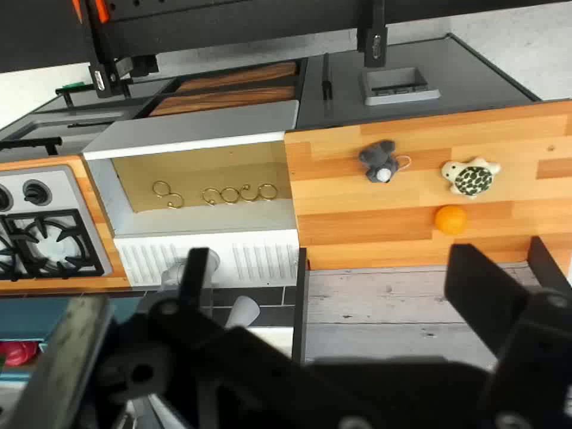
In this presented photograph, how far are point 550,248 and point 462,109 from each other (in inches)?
9.44

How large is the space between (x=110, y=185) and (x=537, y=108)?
0.653 meters

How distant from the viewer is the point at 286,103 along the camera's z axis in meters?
0.727

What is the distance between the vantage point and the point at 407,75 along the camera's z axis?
72.1 cm

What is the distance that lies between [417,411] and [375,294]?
58.8 centimetres

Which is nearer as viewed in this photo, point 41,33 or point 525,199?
point 41,33

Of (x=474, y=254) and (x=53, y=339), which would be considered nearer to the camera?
(x=53, y=339)

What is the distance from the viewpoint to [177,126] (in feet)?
2.365

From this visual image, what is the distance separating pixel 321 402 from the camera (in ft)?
0.240

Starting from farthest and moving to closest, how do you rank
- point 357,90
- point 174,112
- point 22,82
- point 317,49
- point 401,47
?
point 22,82, point 317,49, point 401,47, point 174,112, point 357,90

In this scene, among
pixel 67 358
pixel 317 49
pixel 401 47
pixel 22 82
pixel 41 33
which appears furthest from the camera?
pixel 22 82

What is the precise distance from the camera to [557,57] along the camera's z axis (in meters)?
0.956

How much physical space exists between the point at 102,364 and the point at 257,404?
0.041 meters

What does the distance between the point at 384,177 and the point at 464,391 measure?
515 millimetres

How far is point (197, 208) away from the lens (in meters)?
0.804

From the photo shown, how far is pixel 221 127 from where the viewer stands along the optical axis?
2.236 ft

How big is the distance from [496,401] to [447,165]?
554mm

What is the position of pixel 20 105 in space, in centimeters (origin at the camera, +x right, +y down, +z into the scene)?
(-78.0, -32.2, 123.8)

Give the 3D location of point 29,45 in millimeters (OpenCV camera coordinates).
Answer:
(-277, -183, 456)

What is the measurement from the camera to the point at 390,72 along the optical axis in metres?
0.733

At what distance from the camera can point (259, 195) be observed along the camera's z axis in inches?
31.07

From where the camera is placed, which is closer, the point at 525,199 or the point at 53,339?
the point at 53,339

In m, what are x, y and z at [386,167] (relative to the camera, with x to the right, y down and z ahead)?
(0.132, -0.061, 0.584)
